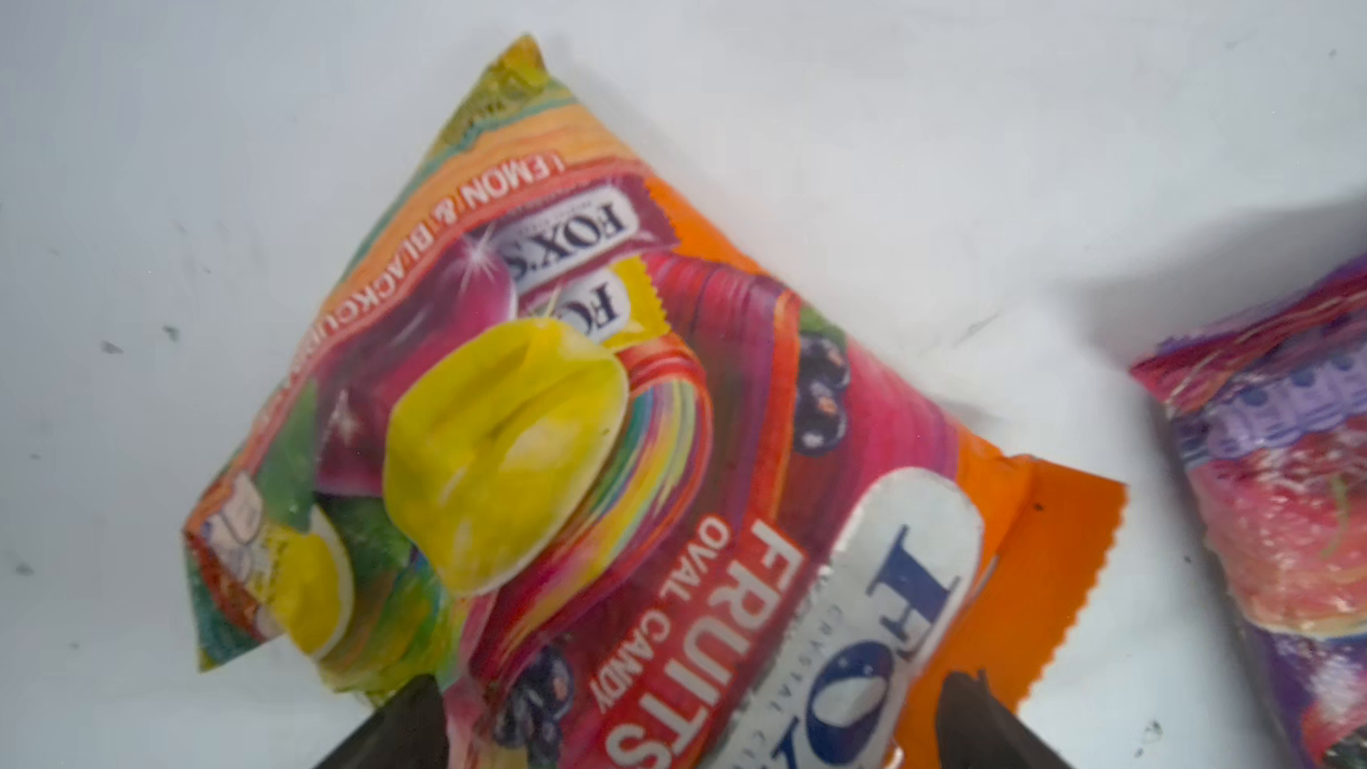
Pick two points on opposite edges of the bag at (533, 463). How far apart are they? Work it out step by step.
Actual size: about 12.9 cm
Opposite edges: (316, 318), (933, 729)
Apparent size = sqrt((933 - 316)^2 + (729 - 318)^2) = 741 px
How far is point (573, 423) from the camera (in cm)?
8.0
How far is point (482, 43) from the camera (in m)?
0.12
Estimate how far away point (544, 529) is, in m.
0.08
